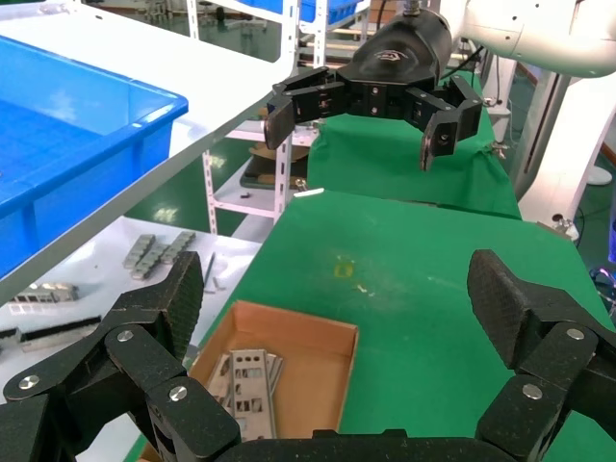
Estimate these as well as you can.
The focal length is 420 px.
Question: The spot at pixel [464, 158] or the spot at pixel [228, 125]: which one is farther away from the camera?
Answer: The spot at pixel [464, 158] is farther.

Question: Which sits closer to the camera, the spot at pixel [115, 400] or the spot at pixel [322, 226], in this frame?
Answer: The spot at pixel [115, 400] is the nearer one.

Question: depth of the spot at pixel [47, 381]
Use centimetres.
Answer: Approximately 9.3cm.

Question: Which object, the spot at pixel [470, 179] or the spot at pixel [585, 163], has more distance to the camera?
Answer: Looks like the spot at pixel [585, 163].

